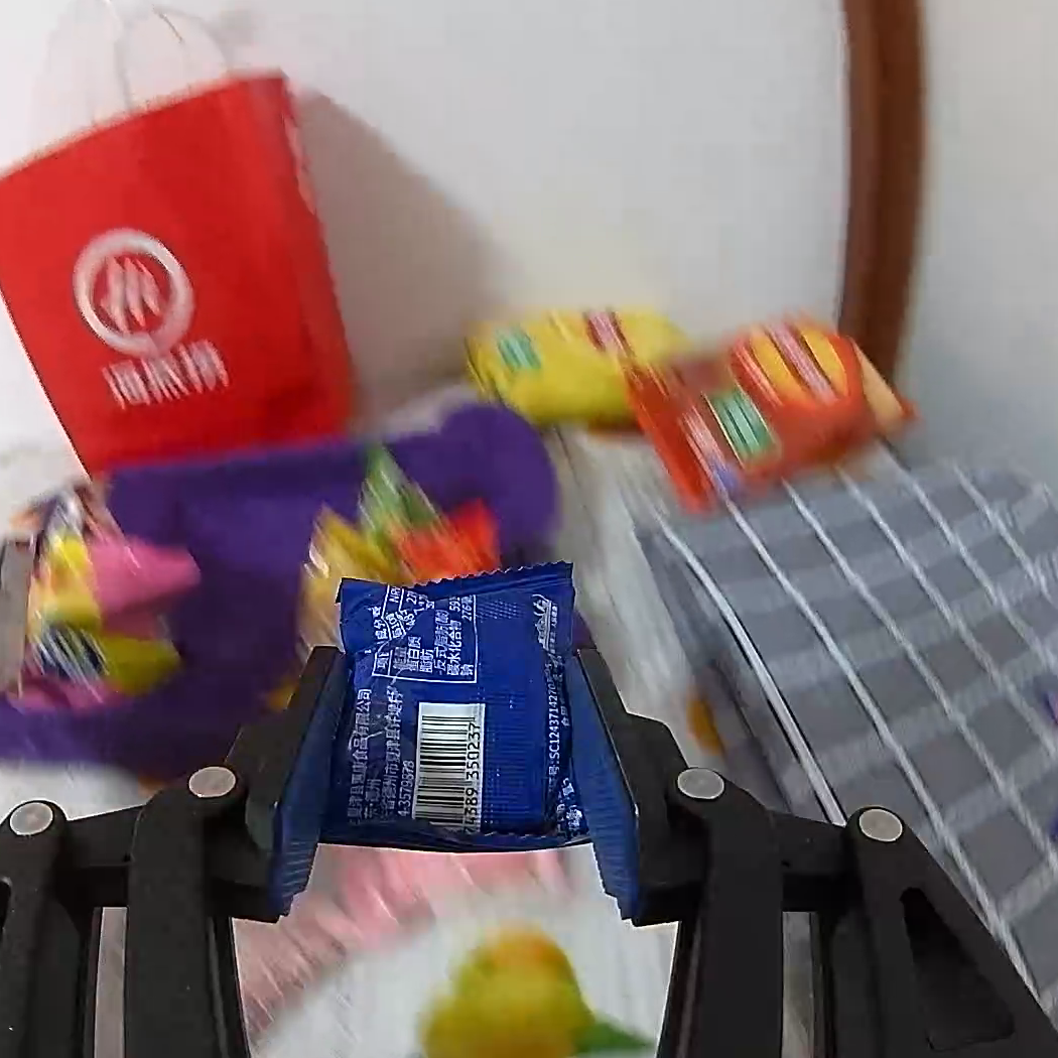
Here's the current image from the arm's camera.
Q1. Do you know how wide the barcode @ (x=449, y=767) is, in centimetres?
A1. About 1.1 centimetres.

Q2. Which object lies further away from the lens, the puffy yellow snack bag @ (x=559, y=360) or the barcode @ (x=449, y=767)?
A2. It would be the puffy yellow snack bag.

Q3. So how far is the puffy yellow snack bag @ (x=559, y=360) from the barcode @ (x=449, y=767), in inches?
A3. They're about 14.1 inches apart.

